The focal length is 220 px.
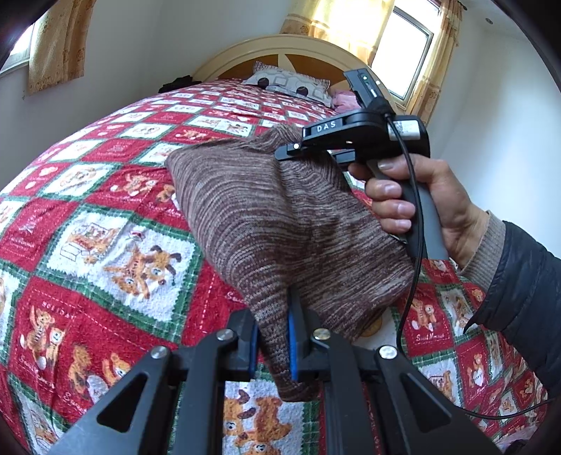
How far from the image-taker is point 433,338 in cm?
16.3

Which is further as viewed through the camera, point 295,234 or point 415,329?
point 415,329

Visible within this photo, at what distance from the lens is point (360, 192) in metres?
0.360

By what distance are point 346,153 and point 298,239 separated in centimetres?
16.5

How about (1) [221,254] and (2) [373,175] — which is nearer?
(1) [221,254]

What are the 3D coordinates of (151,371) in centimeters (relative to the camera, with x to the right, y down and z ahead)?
(-4.2, 4.6, 4.9)

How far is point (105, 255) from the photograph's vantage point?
13.1 cm

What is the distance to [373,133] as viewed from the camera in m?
0.155

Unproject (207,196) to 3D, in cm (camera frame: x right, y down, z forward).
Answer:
(-4.8, -2.1, 13.7)

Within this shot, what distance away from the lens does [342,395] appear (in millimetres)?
46

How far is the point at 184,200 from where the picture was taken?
157mm

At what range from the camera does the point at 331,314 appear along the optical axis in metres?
0.127

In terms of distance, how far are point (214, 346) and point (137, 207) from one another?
17.4cm

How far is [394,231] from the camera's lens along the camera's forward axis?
0.180 metres

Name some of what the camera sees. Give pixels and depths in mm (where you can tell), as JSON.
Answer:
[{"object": "pink cloth", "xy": [345, 99], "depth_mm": 1274}, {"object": "brown striped knit garment", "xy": [280, 217]}, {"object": "patterned pillow", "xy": [291, 83], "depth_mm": 1230}]

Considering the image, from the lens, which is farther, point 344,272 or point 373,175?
point 373,175

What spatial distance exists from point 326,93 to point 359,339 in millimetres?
1622

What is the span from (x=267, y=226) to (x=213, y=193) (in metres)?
0.045
